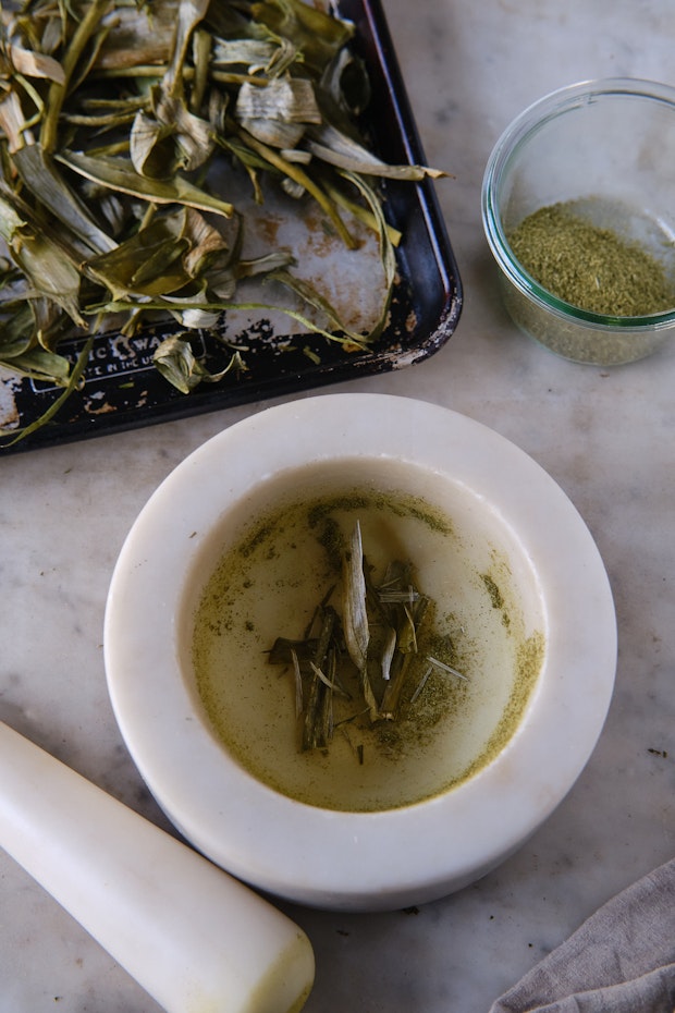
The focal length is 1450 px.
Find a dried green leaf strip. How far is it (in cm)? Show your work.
Position in the image: (142, 184)
Opposite edges: (57, 156), (233, 210)
Span in pixels = √((233 − 57)² + (210 − 156)²) = 184 px
Real span ≈ 6.5 cm
Depth = focal length × real span ÷ span in pixels = 1450 × 6.5 ÷ 184 = 51.2 cm
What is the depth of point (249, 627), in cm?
47.3
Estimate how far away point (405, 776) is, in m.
0.46
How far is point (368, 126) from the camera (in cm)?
54.9
